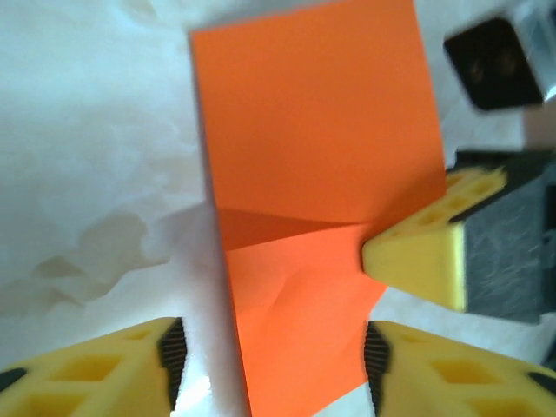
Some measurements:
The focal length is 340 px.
Q1. Could you estimate how far the spot at (47, 366) is from the camera?
A1. about 65 mm

Q2. Tell me the distance from the viewpoint to the spot at (313, 391).
A2. about 159 mm

Q3. Depth order question: does the spot at (235, 65) come after the spot at (21, 102) going away from the camera? Return a boolean.
A3. true

Q4. What's the range from the camera to the spot at (517, 312)?
A4. about 127 mm

